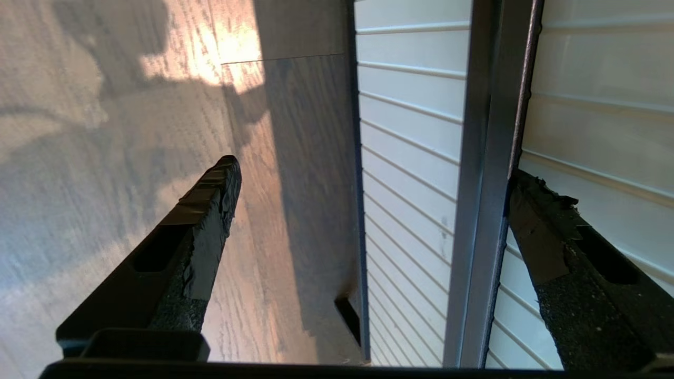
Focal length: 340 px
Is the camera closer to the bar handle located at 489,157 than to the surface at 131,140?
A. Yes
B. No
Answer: A
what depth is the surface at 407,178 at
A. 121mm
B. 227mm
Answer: B
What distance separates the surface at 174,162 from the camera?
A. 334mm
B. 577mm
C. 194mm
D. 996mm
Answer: A
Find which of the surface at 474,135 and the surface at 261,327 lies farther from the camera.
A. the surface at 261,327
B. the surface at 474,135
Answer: A
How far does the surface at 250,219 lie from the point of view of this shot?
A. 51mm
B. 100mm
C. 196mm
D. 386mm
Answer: D
